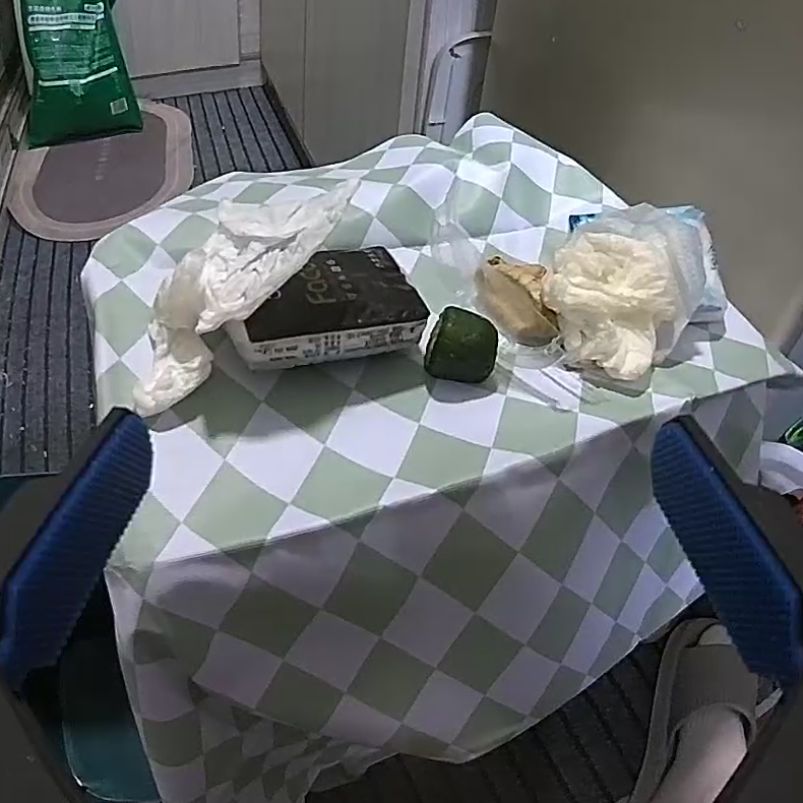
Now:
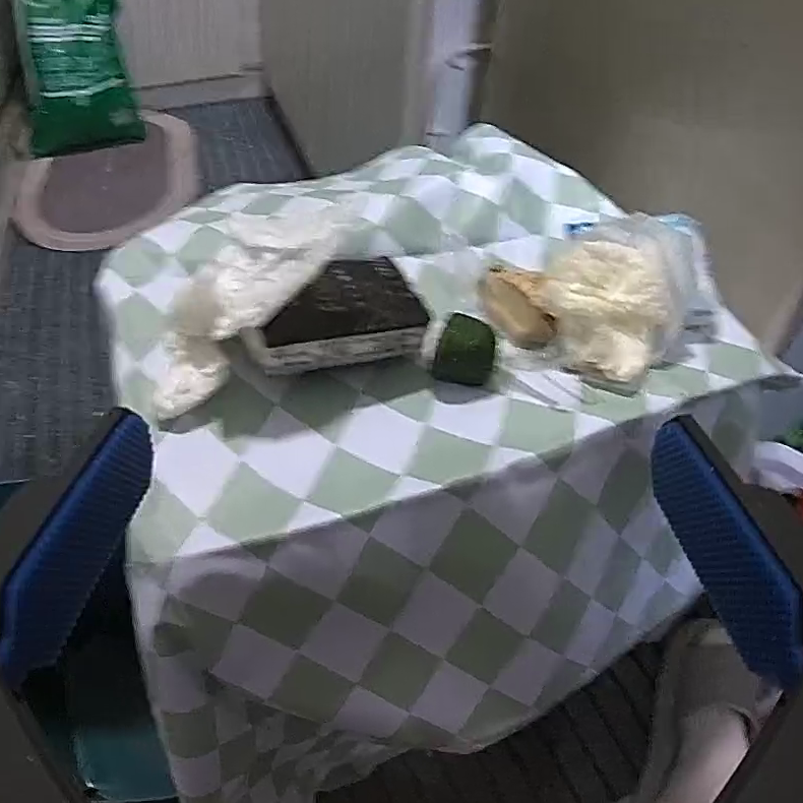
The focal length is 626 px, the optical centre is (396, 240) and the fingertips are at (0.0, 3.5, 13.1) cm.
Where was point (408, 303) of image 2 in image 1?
[402, 296]
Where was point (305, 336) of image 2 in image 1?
[294, 330]
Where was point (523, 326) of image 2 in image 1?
[524, 321]
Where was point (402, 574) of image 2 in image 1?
[393, 581]
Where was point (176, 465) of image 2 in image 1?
[157, 464]
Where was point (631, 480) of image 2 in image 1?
[634, 483]
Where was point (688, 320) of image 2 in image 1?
[695, 316]
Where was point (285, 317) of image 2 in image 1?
[271, 309]
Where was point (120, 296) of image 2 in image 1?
[104, 286]
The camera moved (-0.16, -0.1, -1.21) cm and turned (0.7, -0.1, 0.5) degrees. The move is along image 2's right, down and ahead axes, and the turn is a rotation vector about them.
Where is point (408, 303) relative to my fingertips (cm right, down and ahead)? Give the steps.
In image 1: (402, 296)
Lens distortion: small
With the camera's turn undone = (402, 296) rotated by (-0.7, 0.1, -0.5) degrees = (404, 304)
Parallax in x = 404 − 408 = -4 px, too small to triangulate
Depth by eye ≈ 26.2 cm
Right of the camera = (x − centre x) × depth ÷ focal length = (408 − 396) × 26.2 ÷ 626 = 0.5 cm
Down from the camera = (y − centre y) × depth ÷ focal length = (303 − 240) × 26.2 ÷ 626 = 2.6 cm
Offset = (right, down, depth) − fingertips = (0.5, 2.6, 26.2) − (0.0, 3.5, 13.1) = (0.5, -0.9, 13.1) cm
Between the fingers? no
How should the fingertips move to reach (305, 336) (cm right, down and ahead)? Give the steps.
In image 1: (294, 330)
Lens distortion: small
With the camera's turn undone = (294, 330) rotated by (-0.7, 0.1, -0.5) degrees = (296, 339)
Parallax in x = 296 − 305 = -9 px, too small to triangulate
Depth by eye ≈ 23.5 cm
Right of the camera = (x − centre x) × depth ÷ focal length = (305 − 396) × 23.5 ÷ 626 = -3.4 cm
Down from the camera = (y − centre y) × depth ÷ focal length = (336 − 240) × 23.5 ÷ 626 = 3.6 cm
Offset = (right, down, depth) − fingertips = (-3.4, 3.6, 23.5) − (0.0, 3.5, 13.1) = (-3.4, 0.1, 10.4) cm
Between the fingers? no
